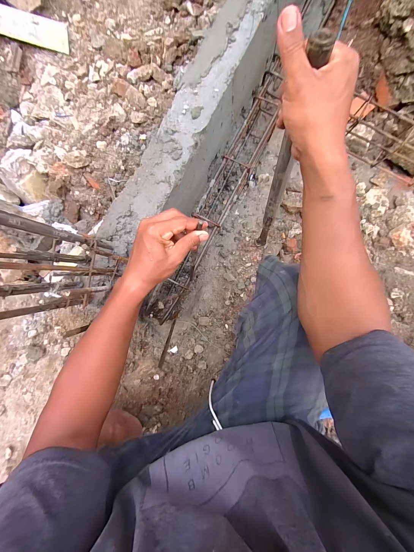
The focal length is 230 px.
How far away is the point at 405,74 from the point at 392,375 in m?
1.035

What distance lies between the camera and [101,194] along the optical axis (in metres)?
0.714

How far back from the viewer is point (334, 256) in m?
0.264

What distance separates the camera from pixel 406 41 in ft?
2.313

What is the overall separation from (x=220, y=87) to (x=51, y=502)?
775 mm

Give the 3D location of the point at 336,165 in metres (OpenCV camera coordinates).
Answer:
(0.138, -0.118, 0.244)

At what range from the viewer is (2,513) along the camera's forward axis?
222mm

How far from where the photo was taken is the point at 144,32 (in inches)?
28.60

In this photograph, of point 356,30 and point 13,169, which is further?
point 356,30

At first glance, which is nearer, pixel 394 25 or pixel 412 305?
pixel 412 305

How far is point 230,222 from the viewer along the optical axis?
831mm

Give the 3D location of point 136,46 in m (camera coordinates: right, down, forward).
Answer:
(-0.219, -0.710, 0.711)

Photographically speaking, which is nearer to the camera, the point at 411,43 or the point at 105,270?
the point at 105,270

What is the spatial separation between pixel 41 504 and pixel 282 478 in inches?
9.24

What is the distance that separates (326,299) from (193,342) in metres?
0.548

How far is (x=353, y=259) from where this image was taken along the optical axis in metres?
0.259

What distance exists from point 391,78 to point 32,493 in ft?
4.311

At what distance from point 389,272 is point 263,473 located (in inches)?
27.24

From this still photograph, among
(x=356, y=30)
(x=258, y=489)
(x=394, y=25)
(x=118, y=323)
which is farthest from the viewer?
(x=356, y=30)

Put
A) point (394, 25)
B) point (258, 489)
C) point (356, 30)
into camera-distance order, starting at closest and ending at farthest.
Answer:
point (258, 489)
point (394, 25)
point (356, 30)

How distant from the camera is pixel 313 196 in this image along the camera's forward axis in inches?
10.45

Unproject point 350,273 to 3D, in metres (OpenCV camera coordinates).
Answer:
(0.163, -0.003, 0.260)

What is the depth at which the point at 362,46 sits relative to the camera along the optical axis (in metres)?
0.812
